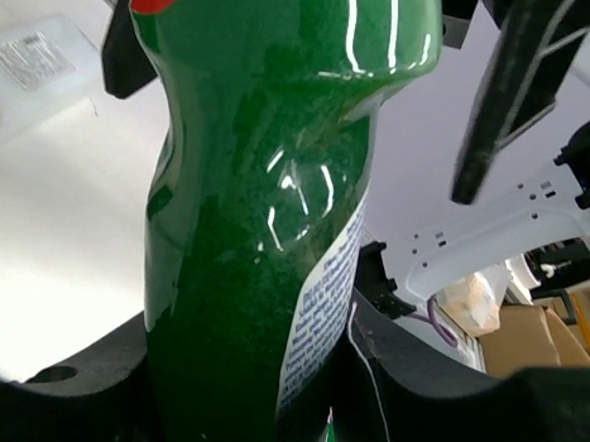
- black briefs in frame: No
- depth to the white panel near (322, 292): 3 in
- the point at (412, 118)/the point at (431, 4) closer to camera: The point at (431, 4)
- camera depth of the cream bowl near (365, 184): Not in frame
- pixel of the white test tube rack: Not in this picture
